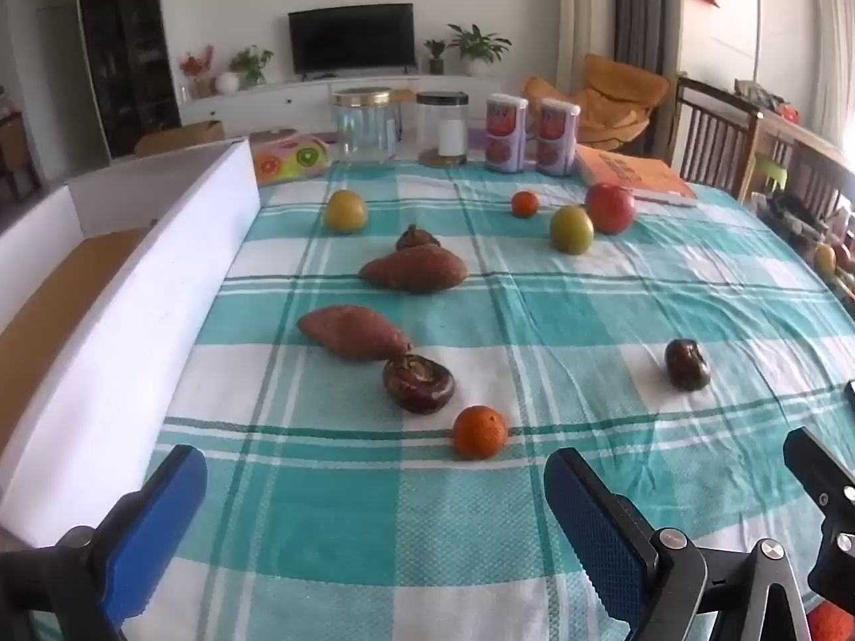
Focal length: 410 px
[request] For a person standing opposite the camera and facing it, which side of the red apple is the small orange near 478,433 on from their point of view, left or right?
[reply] right
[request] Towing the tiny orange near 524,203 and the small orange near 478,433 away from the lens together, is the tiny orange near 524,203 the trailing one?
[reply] no
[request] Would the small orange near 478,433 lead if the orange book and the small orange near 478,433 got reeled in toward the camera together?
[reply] yes
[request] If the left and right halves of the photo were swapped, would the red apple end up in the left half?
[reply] yes
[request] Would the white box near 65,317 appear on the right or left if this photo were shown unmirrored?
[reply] left
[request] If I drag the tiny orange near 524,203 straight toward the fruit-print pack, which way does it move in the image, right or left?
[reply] left
